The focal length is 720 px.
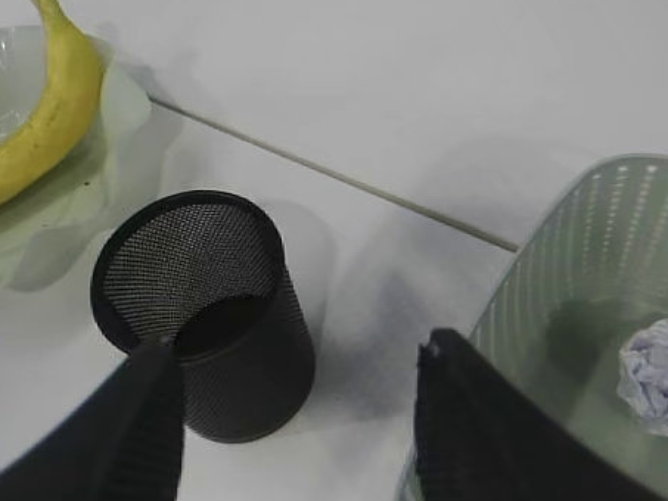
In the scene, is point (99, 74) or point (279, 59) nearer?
point (99, 74)

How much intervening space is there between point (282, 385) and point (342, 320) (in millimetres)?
71

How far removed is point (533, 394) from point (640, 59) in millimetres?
240

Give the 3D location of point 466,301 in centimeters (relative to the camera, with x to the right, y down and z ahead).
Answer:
(7.1, 2.7, 39.4)

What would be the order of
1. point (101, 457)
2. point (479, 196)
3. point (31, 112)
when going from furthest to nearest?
point (31, 112) > point (479, 196) > point (101, 457)

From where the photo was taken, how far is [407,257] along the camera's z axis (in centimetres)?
41.3

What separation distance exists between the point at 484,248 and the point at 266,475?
168mm

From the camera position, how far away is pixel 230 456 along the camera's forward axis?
0.364 meters

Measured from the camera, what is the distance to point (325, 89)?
19.41 inches

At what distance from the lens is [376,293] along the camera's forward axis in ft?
1.323

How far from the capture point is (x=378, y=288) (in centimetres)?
40.5

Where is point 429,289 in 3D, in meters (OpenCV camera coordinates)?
(0.052, 0.021, 0.401)

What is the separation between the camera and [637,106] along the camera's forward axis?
0.445 metres

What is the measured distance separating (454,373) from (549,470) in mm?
23

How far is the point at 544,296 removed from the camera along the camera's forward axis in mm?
352

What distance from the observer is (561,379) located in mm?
359

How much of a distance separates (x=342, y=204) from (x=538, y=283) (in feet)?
0.465

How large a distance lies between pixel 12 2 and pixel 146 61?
0.165 m

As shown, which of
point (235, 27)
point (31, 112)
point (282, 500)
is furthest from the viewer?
point (235, 27)

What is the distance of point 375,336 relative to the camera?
1.280ft

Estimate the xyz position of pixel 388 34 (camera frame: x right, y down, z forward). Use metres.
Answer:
(0.039, -0.155, 0.512)

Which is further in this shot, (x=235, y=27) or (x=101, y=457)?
(x=235, y=27)

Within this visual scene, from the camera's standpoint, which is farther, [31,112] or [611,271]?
[31,112]
